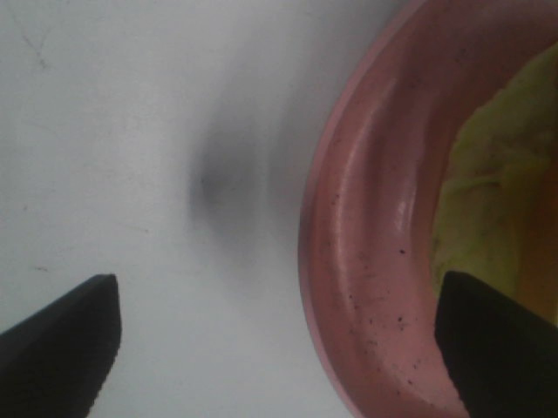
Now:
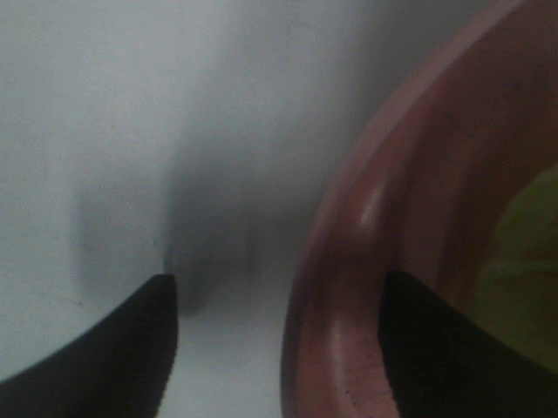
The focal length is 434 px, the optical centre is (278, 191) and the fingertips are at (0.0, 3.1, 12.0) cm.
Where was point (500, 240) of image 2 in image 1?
[454, 162]
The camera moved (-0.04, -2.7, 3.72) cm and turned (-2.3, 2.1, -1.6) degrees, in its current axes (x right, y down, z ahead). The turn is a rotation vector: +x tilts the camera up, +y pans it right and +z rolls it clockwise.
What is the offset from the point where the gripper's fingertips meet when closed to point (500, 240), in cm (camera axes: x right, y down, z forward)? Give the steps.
Same point in image 1: (454, 162)
Lens distortion: small
With the camera's turn undone = (454, 162) rotated by (2.3, -2.1, 1.6) degrees = (437, 150)
Shift in y = 150 - 240 = -90 px
Pixels from centre = 150 - 191 = -41 px
Depth = (focal length * move down - pixels from centre * move ahead) / shift = (434 * (-2.7) - (-41) * 3.72) / (-90) = (-1171.8 - (-152.52)) / (-90) = -1019.28 / (-90) = 11.3 cm
Right of the camera = (x - centre x) * depth / focal length = (500 - 278) * 11.3 / 434 = 5.8 cm
Down from the camera = (y - centre y) * depth / focal length = (240 - 191) * 11.3 / 434 = 1.3 cm
Offset = (right, down, depth) - fingertips = (5.8, 1.3, 11.3) - (0.0, 3.1, 12.0) = (5.8, -1.8, -0.7) cm
Would closing now pinch that exact spot? no
